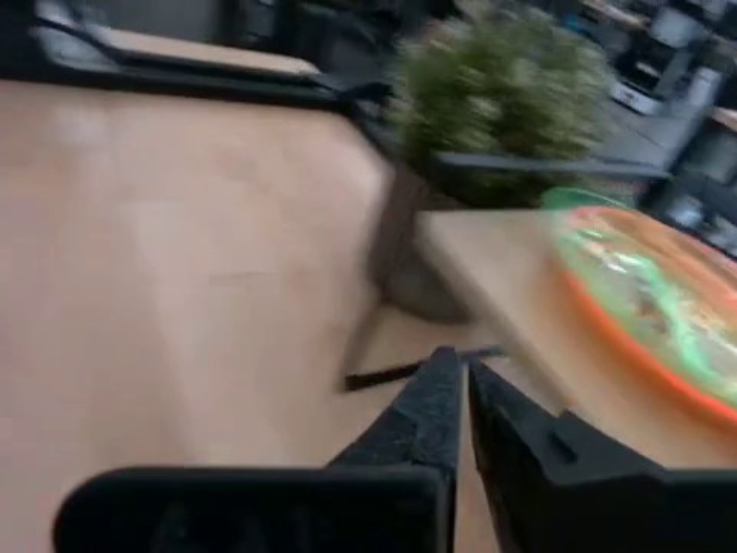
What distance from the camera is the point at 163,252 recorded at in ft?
1.263

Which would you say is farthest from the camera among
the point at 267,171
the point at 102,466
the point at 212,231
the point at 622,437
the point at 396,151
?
the point at 267,171

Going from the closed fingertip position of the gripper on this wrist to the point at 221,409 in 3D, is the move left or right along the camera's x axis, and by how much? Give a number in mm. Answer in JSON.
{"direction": "left", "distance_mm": 105}

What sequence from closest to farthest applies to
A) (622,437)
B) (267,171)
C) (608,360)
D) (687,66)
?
(622,437)
(608,360)
(267,171)
(687,66)

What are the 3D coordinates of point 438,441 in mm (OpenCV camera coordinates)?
(9, 22, 65)

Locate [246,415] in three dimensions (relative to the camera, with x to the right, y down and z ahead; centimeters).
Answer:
(-7.2, 8.3, 30.2)

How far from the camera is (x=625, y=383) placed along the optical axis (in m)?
0.192

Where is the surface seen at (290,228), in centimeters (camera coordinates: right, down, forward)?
(-6.9, -4.4, 45.7)

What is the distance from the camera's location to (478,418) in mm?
90

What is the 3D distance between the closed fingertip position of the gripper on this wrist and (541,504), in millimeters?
50

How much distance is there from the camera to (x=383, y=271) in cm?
41.4

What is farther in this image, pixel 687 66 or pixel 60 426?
pixel 687 66

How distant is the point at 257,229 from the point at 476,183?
204 mm

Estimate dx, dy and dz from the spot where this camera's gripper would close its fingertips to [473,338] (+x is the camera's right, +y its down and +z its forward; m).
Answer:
(0.071, 0.034, 0.309)

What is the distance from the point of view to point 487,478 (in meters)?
0.084

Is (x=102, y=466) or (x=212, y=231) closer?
(x=102, y=466)

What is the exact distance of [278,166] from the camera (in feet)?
1.743

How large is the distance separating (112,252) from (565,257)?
310 mm

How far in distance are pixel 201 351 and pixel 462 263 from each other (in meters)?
0.190

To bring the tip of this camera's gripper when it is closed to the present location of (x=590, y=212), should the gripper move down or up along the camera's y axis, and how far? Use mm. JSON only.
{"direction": "up", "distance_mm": 54}

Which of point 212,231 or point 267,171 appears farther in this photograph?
point 267,171

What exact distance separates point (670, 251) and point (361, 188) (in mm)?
341

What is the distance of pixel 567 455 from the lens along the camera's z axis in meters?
0.060

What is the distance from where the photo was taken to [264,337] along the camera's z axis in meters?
0.352

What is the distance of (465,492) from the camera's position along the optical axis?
12.01 inches

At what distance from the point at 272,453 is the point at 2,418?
135 mm

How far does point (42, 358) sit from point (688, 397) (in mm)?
329
